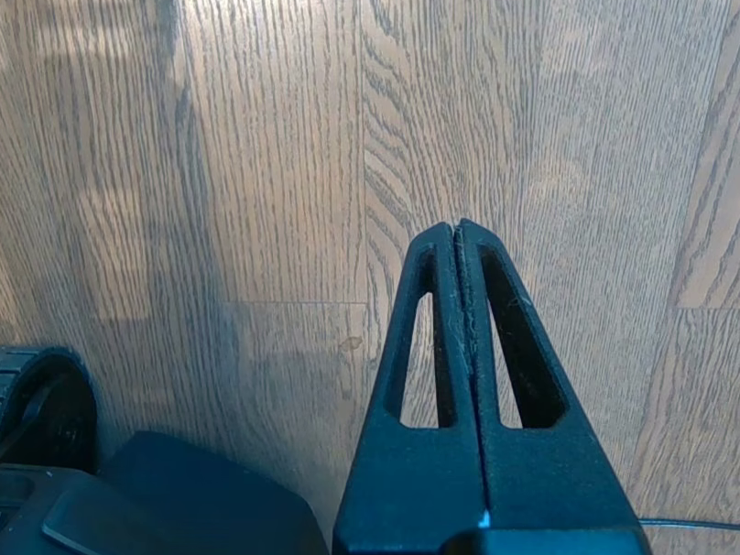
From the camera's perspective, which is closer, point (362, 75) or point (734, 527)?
point (362, 75)

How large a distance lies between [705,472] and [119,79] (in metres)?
0.603

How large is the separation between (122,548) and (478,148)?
0.347 m

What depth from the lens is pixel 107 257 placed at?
0.504 m

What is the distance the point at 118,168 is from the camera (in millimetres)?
469

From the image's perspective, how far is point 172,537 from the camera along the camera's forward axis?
1.273 feet

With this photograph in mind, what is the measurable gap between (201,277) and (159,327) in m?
0.066

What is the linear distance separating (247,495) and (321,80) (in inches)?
14.39

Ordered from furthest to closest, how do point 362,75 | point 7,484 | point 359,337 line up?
point 359,337, point 362,75, point 7,484

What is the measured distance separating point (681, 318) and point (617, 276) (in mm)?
69

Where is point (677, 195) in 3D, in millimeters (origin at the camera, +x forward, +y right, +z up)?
(432, 233, 62)

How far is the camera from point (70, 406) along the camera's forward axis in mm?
515

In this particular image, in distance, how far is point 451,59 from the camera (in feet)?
1.345

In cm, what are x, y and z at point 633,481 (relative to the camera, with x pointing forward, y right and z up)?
(54.7, 25.0, -19.3)

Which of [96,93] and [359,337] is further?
[359,337]

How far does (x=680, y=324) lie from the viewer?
1.560ft

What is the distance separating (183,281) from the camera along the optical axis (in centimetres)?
50.7

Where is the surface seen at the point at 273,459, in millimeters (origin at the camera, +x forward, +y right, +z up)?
(579, -92, -175)

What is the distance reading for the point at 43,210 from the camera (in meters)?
0.490

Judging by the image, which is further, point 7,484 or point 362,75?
point 362,75

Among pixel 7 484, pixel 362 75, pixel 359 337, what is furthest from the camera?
pixel 359 337

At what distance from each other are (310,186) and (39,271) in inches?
9.74

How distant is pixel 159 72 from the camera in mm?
435
